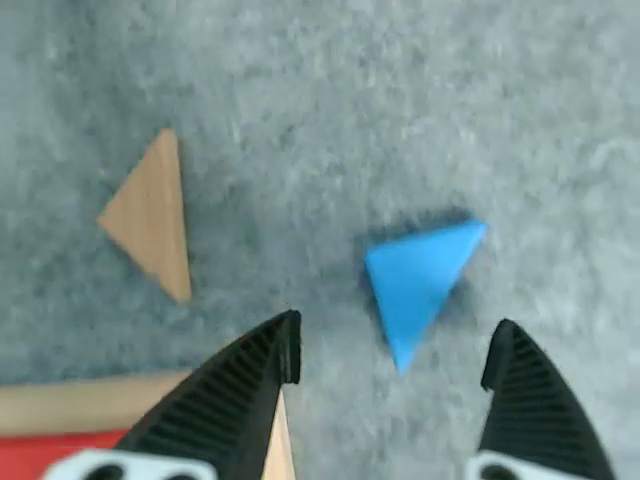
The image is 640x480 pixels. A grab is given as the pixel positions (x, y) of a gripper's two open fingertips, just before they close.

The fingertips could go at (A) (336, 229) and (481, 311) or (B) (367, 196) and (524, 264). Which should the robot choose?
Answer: A

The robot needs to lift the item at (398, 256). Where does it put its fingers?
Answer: [[334, 233], [478, 316]]

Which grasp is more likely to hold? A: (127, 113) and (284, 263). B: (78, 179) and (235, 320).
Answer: B

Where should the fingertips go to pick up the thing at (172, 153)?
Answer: [[79, 221], [222, 215]]

